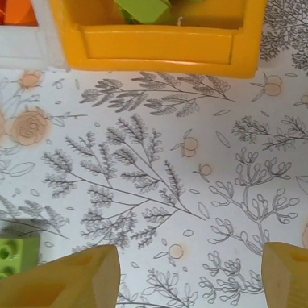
### Sideways move to line up with the yellow-orange bin at (159,48), please.
16 mm left

### In this camera frame, is the yellow-orange bin at (159,48) above or below where the gripper is pointing, i.e. should it move up or down?
1. up
2. down
1. up

